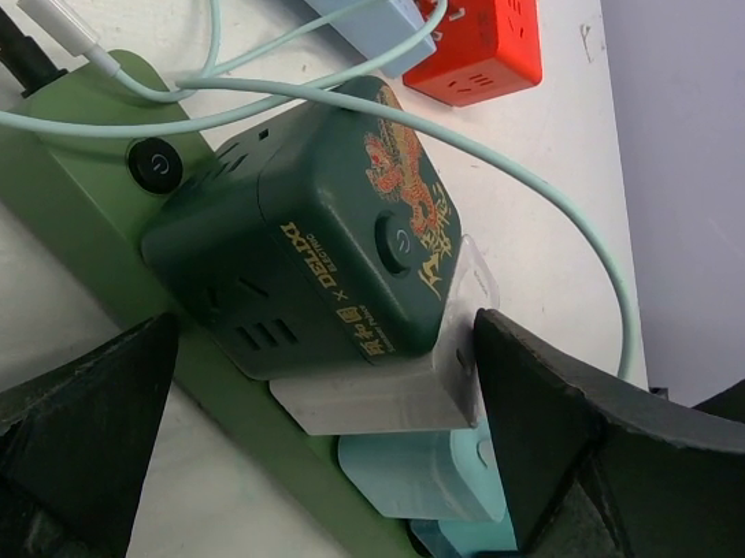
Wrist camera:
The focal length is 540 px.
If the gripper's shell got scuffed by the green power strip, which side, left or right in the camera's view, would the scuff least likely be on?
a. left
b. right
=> b
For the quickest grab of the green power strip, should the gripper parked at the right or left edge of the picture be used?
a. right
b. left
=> b
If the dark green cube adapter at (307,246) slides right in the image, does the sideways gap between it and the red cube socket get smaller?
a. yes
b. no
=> a
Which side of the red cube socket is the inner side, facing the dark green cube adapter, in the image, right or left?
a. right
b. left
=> b
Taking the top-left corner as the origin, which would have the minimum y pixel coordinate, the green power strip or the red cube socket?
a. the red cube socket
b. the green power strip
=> a
